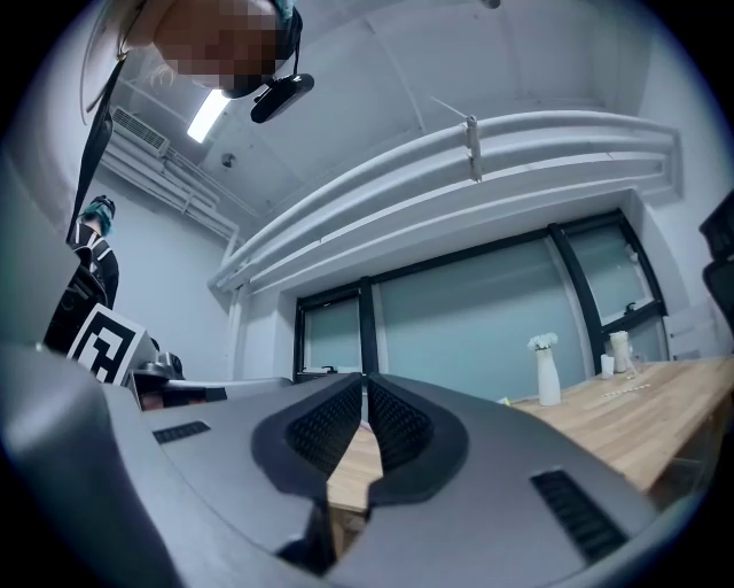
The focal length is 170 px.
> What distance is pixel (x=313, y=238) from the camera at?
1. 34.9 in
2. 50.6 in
2.
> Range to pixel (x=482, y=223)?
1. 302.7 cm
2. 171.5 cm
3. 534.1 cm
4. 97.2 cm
4.
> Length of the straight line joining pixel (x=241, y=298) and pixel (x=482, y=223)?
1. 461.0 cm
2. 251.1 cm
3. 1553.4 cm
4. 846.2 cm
2.
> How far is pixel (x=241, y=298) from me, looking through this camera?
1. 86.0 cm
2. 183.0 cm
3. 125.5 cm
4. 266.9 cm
2.
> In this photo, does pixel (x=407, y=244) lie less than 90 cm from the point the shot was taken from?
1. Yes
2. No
2.
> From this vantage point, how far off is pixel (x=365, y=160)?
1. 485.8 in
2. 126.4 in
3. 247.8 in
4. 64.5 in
4.
